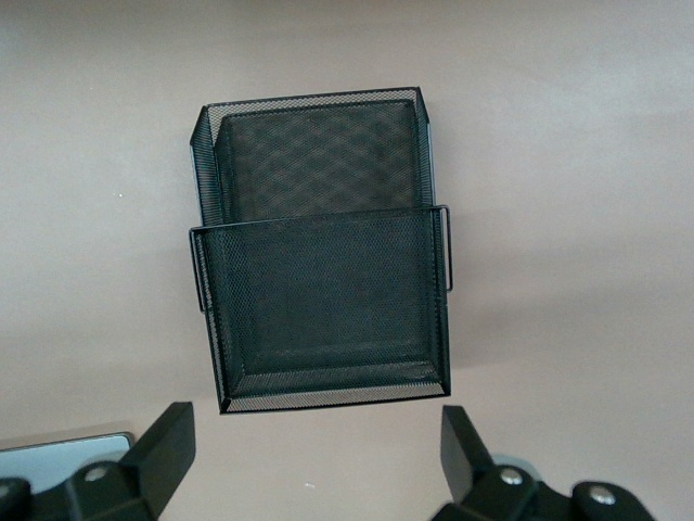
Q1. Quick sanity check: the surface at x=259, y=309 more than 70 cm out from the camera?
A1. No

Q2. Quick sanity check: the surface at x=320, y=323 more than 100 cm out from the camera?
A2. No

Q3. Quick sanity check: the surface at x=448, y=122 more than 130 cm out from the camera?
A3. No

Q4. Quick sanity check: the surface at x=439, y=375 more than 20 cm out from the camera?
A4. Yes

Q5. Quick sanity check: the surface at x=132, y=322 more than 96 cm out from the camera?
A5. No

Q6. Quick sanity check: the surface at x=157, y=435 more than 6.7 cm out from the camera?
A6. Yes

